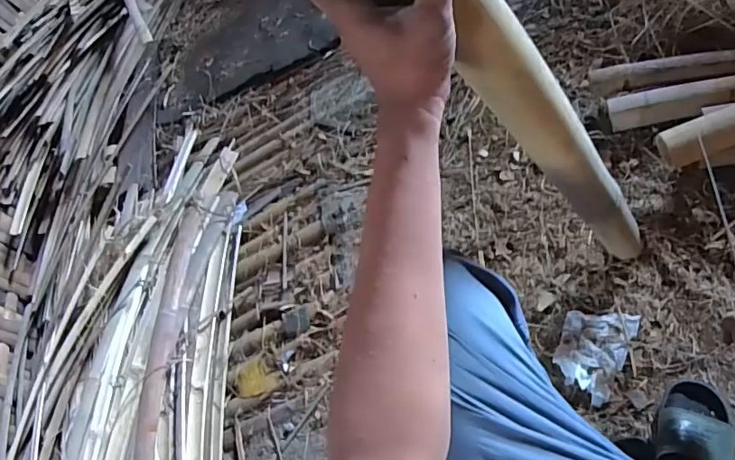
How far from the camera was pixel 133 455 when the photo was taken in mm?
981

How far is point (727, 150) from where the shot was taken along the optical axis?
0.802m

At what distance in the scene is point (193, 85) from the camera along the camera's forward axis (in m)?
1.977

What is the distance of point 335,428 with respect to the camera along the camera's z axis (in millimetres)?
368

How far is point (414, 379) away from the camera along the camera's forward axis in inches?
14.67

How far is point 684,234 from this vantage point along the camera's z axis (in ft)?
2.740

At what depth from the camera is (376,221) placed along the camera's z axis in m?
0.386

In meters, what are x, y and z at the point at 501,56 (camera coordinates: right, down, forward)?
(0.104, -0.151, 0.451)

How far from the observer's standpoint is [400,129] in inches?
15.09

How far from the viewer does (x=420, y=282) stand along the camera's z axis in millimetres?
383
